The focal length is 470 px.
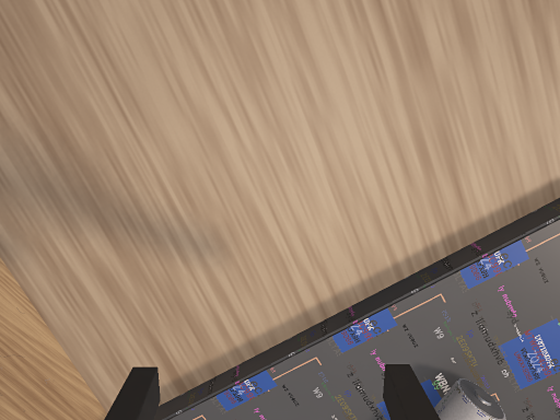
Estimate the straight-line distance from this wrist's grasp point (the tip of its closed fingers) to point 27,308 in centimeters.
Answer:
11.5

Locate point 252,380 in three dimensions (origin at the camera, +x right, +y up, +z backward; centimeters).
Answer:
(-1.1, -6.9, -18.9)

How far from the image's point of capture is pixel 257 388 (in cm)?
19.0

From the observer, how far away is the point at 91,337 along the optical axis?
0.194 metres

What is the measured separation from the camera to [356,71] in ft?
0.529

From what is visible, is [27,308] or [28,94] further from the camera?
[27,308]

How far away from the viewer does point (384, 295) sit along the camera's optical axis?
185 mm

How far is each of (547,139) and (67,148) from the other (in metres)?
0.174

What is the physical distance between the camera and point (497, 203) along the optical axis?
17.8 centimetres

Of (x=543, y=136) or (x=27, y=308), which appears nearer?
(x=543, y=136)

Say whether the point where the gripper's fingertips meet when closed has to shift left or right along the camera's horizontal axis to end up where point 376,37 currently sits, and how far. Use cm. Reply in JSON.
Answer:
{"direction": "right", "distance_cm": 3.5}

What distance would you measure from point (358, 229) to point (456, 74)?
0.065 metres

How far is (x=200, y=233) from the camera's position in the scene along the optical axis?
18.0 cm

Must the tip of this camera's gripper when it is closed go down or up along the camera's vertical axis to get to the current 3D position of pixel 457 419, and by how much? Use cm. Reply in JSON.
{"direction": "down", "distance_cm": 2.9}

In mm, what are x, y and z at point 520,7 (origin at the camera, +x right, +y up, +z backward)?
(80, 68, -155)

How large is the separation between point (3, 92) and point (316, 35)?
0.359 feet

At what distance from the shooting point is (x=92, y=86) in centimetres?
16.1

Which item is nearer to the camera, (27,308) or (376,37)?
(376,37)

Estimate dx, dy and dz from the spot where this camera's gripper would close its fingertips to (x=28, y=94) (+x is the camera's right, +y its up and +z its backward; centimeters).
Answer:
(-8.5, 9.0, -2.7)

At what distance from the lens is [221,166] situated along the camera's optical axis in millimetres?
171

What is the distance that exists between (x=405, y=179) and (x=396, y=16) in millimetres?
57

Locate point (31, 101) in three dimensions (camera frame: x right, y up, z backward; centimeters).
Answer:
(-8.7, 3.8, -16.2)

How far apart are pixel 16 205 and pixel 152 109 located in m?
0.064

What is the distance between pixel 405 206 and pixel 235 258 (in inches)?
2.70

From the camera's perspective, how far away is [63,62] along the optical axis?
158 mm
